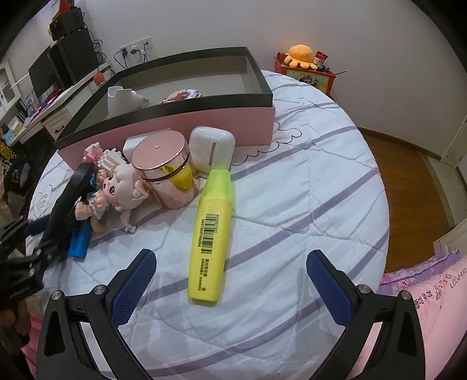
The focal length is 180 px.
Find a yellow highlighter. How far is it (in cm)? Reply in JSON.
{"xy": [210, 243], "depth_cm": 11.9}
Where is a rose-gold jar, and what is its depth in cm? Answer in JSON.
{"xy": [161, 160], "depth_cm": 11.5}
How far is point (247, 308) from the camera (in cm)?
10.5
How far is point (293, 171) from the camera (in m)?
0.16
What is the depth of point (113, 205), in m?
0.13
